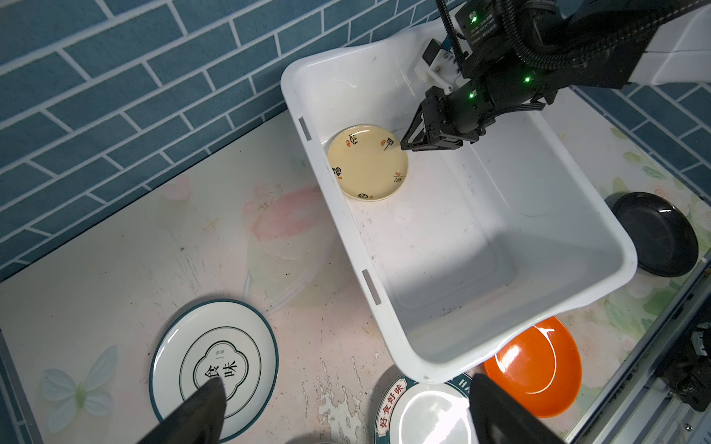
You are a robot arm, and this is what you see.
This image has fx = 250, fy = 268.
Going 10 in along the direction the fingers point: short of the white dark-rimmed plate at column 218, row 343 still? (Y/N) N.
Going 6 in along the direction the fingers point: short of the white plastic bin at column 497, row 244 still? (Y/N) Y.
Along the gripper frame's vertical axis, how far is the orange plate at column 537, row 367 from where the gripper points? Down 9.8 in.
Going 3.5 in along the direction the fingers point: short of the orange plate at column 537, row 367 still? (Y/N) Y.
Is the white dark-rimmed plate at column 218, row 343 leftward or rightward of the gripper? left
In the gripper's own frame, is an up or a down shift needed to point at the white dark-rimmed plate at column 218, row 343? Down.
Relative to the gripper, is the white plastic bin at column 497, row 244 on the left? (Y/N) N.
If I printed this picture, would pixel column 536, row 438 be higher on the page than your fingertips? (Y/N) N.
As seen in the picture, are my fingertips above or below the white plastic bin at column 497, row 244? Below.
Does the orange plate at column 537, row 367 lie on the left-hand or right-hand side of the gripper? right
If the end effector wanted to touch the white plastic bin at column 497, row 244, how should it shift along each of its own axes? Right 10.8 in, down 4.4 in and forward 12.8 in.
